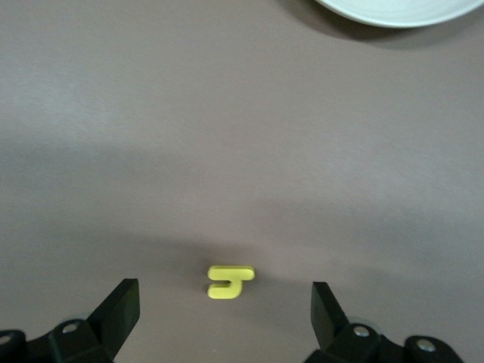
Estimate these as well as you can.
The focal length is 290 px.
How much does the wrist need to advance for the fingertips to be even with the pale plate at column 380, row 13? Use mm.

52

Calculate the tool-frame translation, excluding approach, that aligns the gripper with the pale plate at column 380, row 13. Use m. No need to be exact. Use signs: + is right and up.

(0.10, 0.18)

